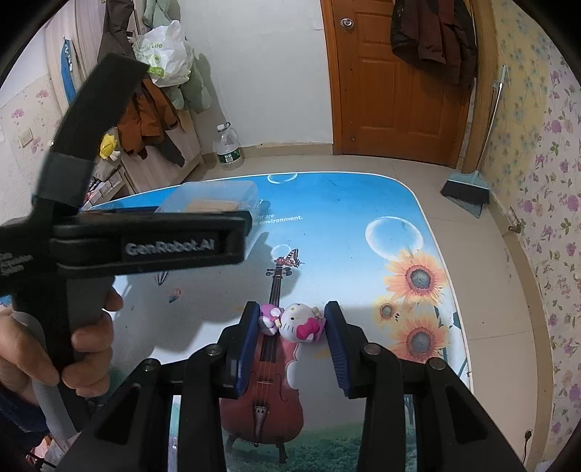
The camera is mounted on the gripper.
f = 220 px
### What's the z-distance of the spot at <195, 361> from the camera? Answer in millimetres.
65 millimetres.

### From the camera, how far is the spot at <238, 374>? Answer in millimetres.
65 millimetres.

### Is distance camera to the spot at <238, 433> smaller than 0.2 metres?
Yes.

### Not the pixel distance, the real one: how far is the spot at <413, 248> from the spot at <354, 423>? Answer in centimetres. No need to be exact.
13 centimetres.

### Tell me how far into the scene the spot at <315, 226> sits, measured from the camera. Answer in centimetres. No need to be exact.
18 centimetres.

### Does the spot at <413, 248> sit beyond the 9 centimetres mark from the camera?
Yes.

